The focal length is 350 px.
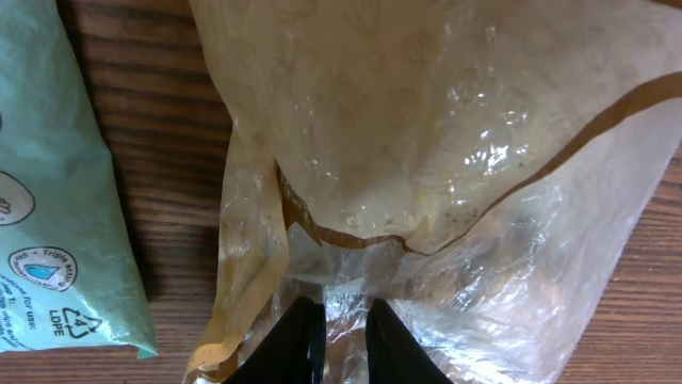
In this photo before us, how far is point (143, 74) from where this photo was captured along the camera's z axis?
8.3 centimetres

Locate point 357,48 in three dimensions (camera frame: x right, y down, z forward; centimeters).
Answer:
(0.4, -3.5, 8.5)

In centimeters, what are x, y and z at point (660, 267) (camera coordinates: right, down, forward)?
(12.2, 2.8, 13.1)

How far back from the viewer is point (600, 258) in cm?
12.3

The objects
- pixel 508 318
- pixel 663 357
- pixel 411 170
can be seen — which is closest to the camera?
pixel 411 170

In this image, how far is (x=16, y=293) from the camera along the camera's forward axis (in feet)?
0.265

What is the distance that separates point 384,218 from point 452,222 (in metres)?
0.021

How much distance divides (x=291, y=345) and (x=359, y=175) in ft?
0.157

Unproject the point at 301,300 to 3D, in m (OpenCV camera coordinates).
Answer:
(-0.011, 0.028, 0.089)

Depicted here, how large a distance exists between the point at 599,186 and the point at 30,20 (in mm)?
149

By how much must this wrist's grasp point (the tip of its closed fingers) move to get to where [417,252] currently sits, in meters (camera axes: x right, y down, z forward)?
(0.024, -0.015, 0.011)

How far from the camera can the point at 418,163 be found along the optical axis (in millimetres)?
98

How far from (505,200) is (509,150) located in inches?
0.62

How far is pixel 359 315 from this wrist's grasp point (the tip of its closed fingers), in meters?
0.016

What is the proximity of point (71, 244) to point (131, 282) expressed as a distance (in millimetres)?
20

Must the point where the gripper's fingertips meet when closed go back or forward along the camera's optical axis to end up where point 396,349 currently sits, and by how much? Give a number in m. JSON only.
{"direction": "back", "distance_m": 0.028}

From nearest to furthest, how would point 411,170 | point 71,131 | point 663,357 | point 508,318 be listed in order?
point 71,131
point 411,170
point 508,318
point 663,357

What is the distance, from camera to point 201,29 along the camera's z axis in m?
0.081

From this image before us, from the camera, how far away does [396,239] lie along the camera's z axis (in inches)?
4.11

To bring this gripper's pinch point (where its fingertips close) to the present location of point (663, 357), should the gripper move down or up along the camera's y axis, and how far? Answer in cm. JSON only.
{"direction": "down", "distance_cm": 4.1}

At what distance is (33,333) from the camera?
0.279 feet

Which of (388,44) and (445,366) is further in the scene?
(445,366)

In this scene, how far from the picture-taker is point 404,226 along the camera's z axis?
0.103 m

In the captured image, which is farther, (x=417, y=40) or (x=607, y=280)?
(x=607, y=280)

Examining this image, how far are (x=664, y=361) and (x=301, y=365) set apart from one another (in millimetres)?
180

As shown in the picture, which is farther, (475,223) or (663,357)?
(663,357)

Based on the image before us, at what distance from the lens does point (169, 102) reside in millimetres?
87
